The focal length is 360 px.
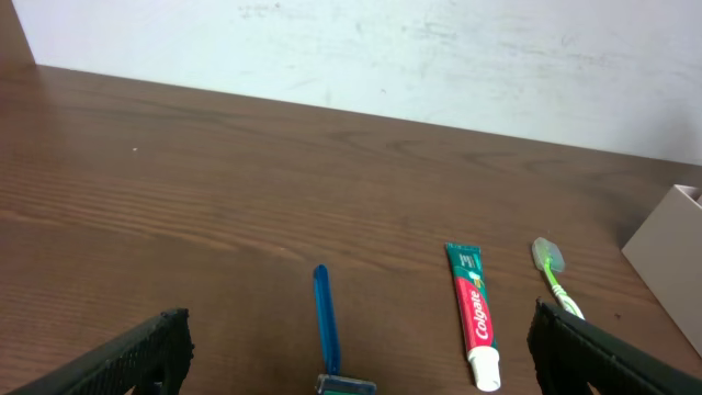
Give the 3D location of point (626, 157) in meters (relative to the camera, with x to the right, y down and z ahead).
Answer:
(0.471, -0.071, 0.608)

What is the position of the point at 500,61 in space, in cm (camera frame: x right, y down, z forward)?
(22.2, -20.6, 53.4)

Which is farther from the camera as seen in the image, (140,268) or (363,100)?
(363,100)

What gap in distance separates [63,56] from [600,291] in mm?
810

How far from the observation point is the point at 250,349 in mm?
248

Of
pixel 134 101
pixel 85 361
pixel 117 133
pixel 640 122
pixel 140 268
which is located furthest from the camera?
pixel 640 122

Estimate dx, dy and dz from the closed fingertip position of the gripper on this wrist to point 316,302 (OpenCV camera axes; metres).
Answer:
(-0.029, 0.050, 0.192)

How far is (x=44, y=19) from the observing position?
53.5 cm

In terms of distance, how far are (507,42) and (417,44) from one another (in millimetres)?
130

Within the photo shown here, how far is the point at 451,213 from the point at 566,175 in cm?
23.9

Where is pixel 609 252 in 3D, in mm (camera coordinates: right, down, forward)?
(283, 60, 391)

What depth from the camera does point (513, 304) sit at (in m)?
0.314

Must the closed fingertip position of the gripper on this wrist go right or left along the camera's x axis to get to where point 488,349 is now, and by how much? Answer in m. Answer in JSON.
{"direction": "right", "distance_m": 0.099}

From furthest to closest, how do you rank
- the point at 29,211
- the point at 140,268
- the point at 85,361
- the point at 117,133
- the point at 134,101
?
the point at 134,101
the point at 117,133
the point at 29,211
the point at 140,268
the point at 85,361

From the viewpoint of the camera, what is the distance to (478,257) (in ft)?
1.105

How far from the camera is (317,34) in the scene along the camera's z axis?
0.525 meters

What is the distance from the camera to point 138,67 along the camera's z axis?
572 millimetres

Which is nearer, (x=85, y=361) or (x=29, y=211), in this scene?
(x=85, y=361)

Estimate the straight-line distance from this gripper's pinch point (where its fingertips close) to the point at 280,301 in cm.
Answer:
20.3

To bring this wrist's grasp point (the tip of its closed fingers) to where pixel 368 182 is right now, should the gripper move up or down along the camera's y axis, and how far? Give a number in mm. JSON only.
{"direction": "up", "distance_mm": 53}

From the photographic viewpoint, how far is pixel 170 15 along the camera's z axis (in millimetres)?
522

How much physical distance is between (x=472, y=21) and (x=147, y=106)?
0.483m

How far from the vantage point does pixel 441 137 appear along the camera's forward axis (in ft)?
1.853

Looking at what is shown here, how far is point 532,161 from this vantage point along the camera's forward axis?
0.542m

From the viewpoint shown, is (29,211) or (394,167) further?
(394,167)

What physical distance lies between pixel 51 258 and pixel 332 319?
0.767 ft

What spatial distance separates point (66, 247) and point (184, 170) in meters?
0.139
